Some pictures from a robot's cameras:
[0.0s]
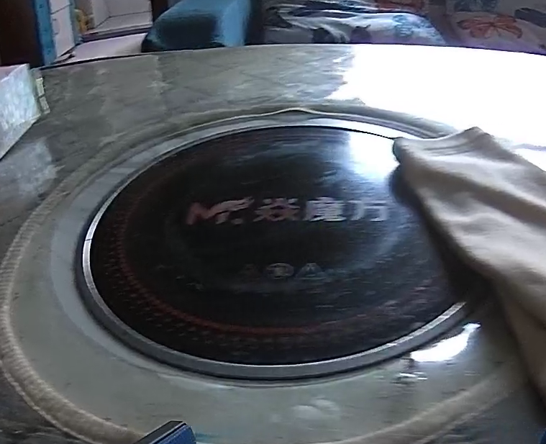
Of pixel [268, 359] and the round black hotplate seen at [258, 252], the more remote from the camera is the round black hotplate seen at [258, 252].
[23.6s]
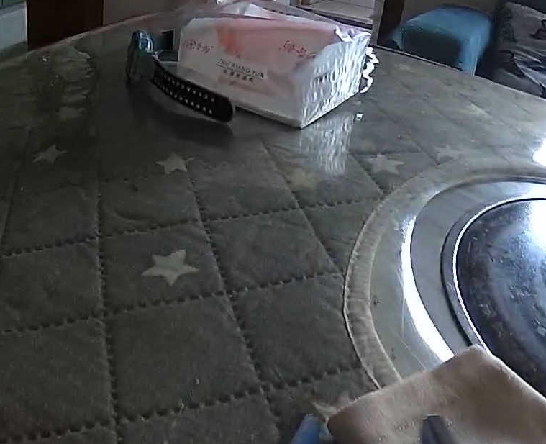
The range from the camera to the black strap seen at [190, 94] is thirty-nine centimetres.
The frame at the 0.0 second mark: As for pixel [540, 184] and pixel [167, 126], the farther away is pixel [167, 126].
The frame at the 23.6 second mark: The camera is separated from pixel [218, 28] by thirty-eight centimetres.
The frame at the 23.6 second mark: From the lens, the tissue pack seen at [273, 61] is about thirty-seven centimetres away.
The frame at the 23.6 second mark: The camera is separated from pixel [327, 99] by thirty-nine centimetres.
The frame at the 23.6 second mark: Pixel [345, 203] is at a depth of thirty centimetres.
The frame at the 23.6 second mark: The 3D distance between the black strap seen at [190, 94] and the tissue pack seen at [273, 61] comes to seven centimetres.
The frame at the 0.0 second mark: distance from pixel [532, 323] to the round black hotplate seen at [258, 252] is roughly fourteen centimetres
